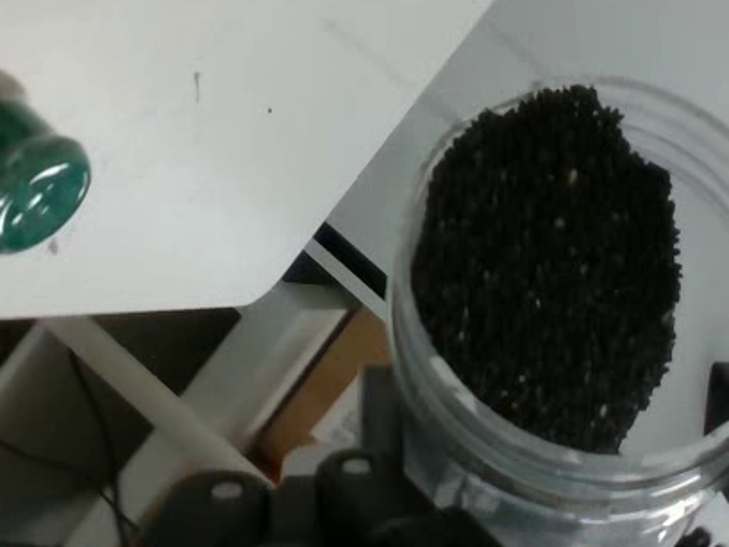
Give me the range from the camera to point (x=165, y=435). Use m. Depth: 1.126 meters.
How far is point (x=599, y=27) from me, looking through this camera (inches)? I'd say 36.9 inches.
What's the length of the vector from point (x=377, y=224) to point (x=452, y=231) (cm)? That's roughly 86.0 centimeters.
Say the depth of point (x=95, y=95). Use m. Looks like 0.455 meters.
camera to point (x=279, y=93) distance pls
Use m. Approximately 0.580 meters.
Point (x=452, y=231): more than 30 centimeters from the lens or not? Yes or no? No
